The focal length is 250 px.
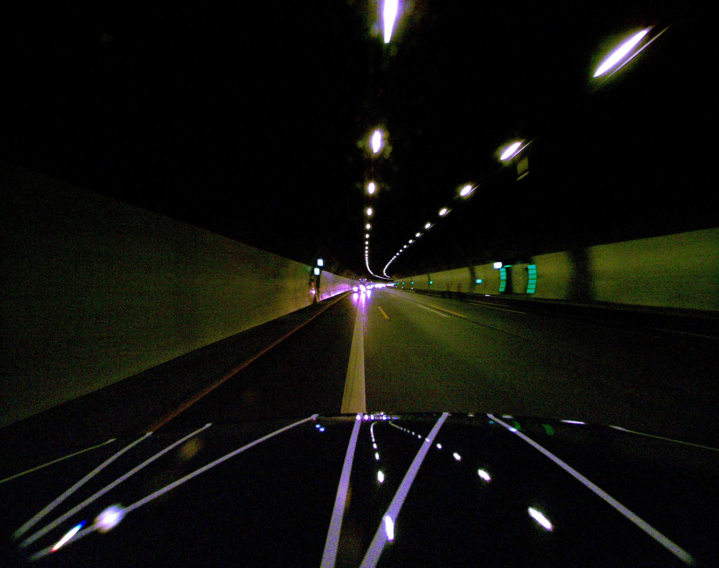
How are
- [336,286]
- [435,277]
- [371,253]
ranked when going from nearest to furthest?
[336,286] < [435,277] < [371,253]

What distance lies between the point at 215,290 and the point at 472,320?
9.09 metres

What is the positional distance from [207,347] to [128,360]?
2.17m

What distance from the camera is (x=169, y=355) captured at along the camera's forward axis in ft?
17.3

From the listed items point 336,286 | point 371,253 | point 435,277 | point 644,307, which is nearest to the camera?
point 644,307

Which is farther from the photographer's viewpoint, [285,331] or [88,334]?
[285,331]

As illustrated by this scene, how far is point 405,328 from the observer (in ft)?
29.1

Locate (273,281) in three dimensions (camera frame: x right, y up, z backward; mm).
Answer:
(-4176, 253, -12077)

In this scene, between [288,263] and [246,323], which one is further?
[288,263]

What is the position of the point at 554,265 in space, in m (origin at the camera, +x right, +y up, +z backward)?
(12.70, 1.42, -16.56)

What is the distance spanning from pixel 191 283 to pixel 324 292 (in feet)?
68.6

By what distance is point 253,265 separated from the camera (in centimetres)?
967

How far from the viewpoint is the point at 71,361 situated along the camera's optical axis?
362 centimetres

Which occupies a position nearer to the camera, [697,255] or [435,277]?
[697,255]

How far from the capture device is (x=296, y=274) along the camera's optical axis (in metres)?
16.1

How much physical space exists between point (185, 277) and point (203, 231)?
4.01 ft

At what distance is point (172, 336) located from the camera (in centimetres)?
553

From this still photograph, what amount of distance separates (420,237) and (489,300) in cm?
2110

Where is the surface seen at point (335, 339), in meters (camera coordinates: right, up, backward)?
(-0.78, -1.60, -7.66)

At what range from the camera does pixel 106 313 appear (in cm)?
421

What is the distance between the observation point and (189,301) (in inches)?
245

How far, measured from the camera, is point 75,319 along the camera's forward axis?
3738mm

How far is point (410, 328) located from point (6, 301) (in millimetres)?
8402
